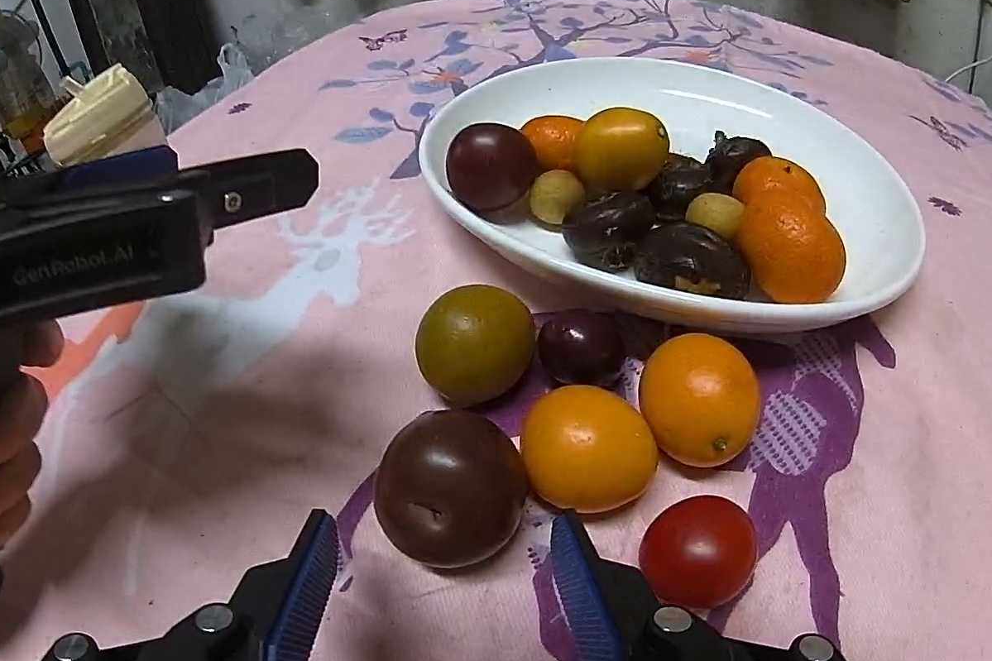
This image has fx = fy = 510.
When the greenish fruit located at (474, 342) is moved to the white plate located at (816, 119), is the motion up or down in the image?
up

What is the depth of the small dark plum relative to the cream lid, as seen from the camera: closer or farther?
closer

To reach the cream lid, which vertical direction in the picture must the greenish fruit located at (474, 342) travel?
up

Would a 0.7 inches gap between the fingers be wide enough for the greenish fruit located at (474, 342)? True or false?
false

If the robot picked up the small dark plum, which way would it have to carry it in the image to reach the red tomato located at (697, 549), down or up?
down

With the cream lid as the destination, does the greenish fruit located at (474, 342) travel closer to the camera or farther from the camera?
farther

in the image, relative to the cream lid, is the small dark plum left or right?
right

